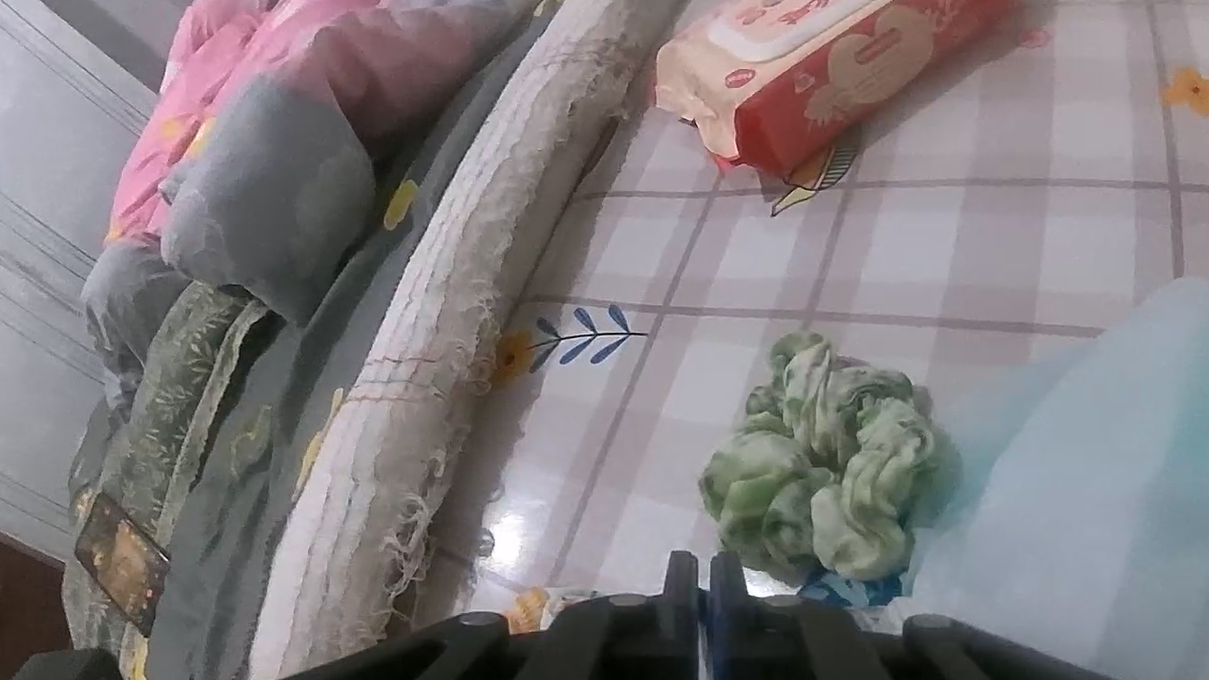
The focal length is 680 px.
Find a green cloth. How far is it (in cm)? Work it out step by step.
Location: (823, 468)
Opposite edges: (777, 575), (875, 368)
Span in pixels = sqrt((875 - 777)^2 + (575 - 368)^2) = 229 px
Physical span ≈ 7.9 cm
Distance from the camera = focal length * physical span / span in pixels = 680 * 7.9 / 229 = 23.5 cm
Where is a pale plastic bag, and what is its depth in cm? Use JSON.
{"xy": [1181, 505], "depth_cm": 8.8}
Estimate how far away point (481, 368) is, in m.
0.33
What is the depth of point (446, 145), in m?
0.46
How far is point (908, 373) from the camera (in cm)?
24.5
